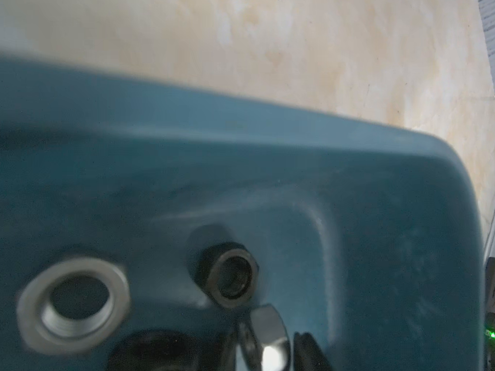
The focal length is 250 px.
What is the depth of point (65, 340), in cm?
6.2
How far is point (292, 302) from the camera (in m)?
0.12
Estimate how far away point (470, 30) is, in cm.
26.5
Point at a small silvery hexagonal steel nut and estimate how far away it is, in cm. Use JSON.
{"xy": [264, 340], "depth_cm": 8.2}
